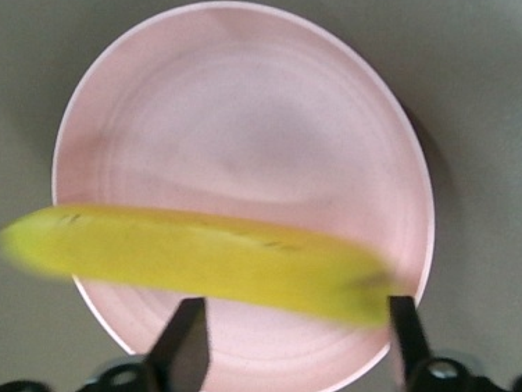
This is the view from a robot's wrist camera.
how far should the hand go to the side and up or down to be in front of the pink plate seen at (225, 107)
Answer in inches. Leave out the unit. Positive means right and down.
[-1.6, -2.3]
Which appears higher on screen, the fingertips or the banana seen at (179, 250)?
the banana seen at (179, 250)
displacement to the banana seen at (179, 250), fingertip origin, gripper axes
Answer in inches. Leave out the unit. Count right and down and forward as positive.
[-2.1, -0.1, +2.6]
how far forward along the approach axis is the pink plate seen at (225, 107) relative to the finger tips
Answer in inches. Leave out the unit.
4.4
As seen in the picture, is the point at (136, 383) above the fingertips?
no
